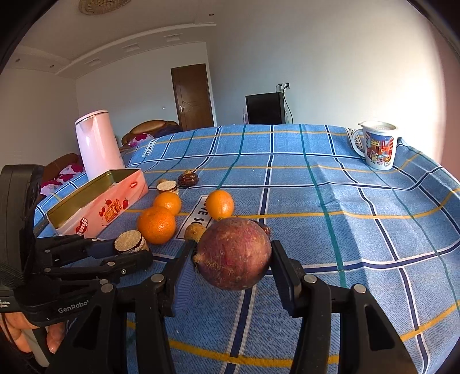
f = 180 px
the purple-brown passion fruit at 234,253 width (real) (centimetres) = 4.4
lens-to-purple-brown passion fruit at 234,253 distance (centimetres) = 9.2
